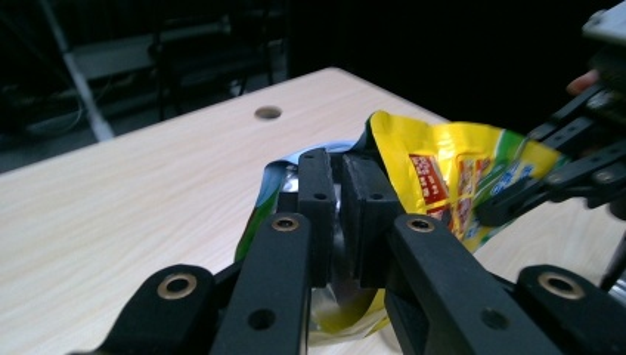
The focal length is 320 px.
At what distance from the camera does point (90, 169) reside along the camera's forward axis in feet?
1.487

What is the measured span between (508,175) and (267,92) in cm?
53.2

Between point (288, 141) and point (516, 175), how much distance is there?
1.234ft

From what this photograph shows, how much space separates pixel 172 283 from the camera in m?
0.061

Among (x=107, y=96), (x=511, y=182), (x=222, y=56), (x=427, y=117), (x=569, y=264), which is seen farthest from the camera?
(x=107, y=96)

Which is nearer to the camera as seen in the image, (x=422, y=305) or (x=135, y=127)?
(x=422, y=305)

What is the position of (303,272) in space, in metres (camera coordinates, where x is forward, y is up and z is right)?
(0.060, -0.018, -0.002)

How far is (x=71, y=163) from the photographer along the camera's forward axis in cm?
46.0

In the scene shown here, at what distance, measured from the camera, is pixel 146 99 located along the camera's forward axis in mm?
1846

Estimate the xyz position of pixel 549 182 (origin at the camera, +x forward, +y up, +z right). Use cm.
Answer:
(19.6, -0.3, 14.6)

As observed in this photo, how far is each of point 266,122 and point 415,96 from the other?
3.035ft

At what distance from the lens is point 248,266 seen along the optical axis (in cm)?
6.1

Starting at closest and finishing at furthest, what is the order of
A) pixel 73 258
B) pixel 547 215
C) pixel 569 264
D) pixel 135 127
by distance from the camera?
pixel 73 258 < pixel 569 264 < pixel 547 215 < pixel 135 127

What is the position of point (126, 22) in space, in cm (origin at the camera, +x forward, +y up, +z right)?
(152.1, 74.0, -89.5)

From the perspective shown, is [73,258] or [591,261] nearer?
[73,258]

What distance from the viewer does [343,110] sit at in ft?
2.010

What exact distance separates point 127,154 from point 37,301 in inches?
9.14

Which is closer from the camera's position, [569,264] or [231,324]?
[231,324]

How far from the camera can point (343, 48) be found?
1.484 m

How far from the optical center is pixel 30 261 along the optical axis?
341 millimetres

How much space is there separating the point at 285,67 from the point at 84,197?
1719 millimetres

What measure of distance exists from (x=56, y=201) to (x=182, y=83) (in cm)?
83.4

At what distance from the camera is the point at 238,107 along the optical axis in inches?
23.74
